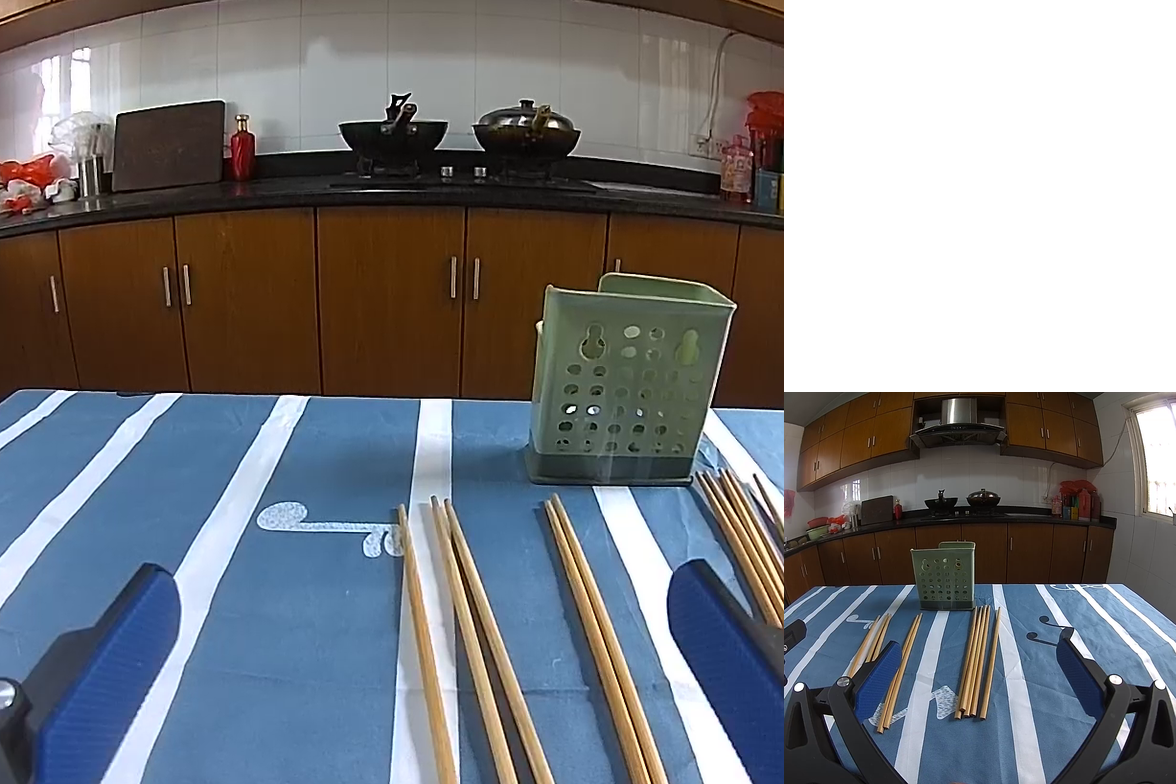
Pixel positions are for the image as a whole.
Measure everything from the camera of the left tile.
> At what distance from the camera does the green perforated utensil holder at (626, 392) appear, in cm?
The camera is 38.3 cm from the green perforated utensil holder at (626, 392).
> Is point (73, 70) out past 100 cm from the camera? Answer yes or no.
yes
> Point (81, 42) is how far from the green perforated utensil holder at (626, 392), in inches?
About 92.0 in apart.
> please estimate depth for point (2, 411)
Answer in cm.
Its depth is about 52.8 cm.
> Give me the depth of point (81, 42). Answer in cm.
The depth is 173.1 cm.
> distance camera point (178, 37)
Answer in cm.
It's roughly 174.6 cm from the lens.
